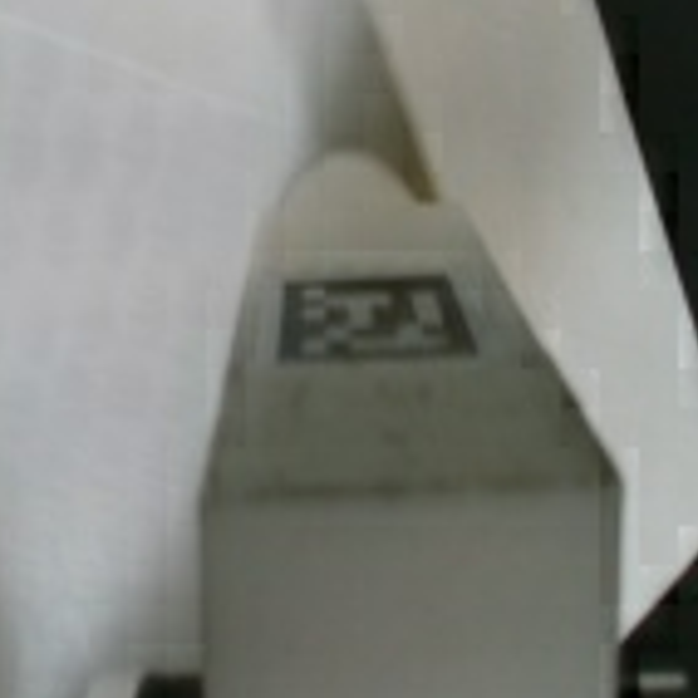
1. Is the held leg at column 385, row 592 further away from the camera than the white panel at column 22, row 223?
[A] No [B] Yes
[A]
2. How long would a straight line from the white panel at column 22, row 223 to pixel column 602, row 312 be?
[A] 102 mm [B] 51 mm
[A]
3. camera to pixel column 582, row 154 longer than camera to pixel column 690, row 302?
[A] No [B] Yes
[A]
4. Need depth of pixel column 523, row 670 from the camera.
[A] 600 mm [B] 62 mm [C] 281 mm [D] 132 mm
[B]
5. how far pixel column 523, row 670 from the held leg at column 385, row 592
11 mm
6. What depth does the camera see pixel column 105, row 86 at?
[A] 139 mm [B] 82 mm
[A]
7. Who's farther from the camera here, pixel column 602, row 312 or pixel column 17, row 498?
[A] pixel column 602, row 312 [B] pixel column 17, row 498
[B]
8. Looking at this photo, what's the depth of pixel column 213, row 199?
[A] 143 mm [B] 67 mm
[A]
